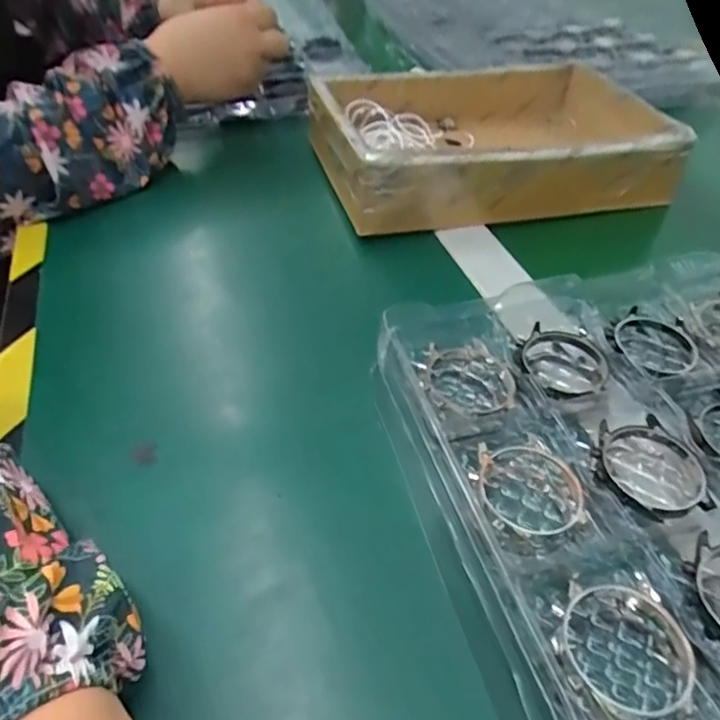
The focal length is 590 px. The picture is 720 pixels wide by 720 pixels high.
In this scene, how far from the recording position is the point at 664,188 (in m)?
0.501

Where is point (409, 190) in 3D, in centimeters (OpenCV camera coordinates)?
(3.6, -12.3, 42.7)

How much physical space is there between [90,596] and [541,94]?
0.623m

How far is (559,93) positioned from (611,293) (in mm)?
363

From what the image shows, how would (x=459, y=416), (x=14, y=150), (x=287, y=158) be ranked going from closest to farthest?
(x=459, y=416), (x=14, y=150), (x=287, y=158)

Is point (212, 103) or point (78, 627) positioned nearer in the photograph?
point (78, 627)

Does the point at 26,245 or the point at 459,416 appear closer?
the point at 459,416

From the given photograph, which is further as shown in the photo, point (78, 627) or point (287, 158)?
point (287, 158)

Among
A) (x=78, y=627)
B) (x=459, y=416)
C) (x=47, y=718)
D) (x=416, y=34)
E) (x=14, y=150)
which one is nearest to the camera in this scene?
(x=47, y=718)

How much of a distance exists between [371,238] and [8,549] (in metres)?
0.322

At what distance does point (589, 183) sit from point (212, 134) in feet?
1.262

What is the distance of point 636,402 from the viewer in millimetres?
305

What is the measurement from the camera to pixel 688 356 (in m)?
0.334

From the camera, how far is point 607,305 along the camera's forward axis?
0.359 m

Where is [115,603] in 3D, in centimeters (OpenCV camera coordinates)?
(-8.4, 8.4, 20.4)

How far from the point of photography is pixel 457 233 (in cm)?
45.0

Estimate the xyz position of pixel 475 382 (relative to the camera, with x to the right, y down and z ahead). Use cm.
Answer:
(6.2, 1.2, 31.8)

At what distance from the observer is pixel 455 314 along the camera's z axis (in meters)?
0.337

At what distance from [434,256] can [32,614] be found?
34.1cm

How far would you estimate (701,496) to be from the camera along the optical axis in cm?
26.3

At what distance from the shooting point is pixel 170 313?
0.615 m

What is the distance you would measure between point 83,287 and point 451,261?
0.346 metres

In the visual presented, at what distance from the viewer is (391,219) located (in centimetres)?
44.1
